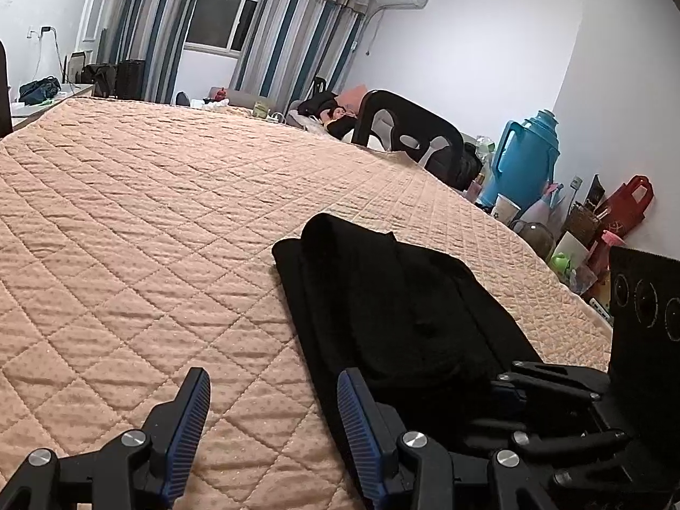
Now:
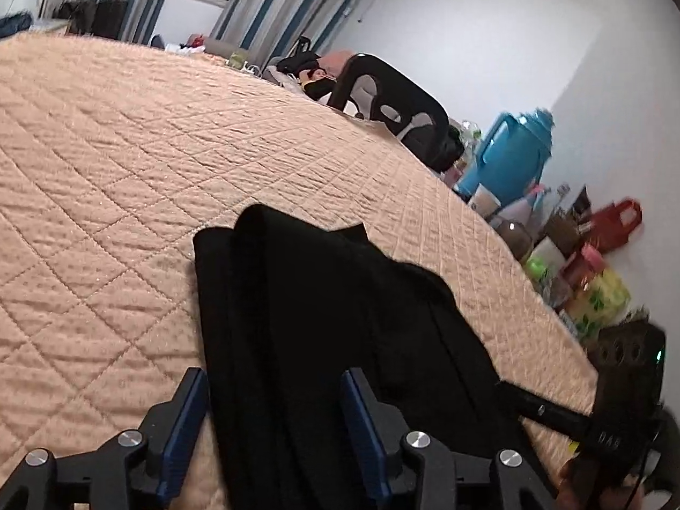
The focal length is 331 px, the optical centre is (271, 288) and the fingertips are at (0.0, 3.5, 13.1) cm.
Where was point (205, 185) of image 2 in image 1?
[269, 216]
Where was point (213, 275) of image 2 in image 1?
[293, 275]
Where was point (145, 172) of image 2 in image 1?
[223, 209]
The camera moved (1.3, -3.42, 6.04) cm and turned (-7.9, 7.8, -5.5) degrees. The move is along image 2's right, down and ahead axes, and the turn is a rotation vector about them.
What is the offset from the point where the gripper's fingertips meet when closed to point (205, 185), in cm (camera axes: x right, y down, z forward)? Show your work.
Match in image 1: (269, 216)
Lens distortion: too large to triangulate
Depth by eye ≈ 21.4 cm
Right of the camera ≈ -4.4 cm
Down from the camera ≈ -7.0 cm
Offset = (right, down, depth) − fingertips = (-4.4, -7.0, 21.4) − (0.0, 3.5, 13.1) = (-4.4, -10.5, 8.3) cm
Between the fingers? no
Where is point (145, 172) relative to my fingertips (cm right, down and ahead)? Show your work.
Match in image 1: (223, 209)
Lens distortion: too large to triangulate
Depth by eye ≈ 19.5 cm
Right of the camera ≈ -8.2 cm
Down from the camera ≈ -7.5 cm
Offset = (right, down, depth) − fingertips = (-8.2, -7.5, 19.5) − (0.0, 3.5, 13.1) = (-8.2, -11.0, 6.4) cm
Between the fingers? no
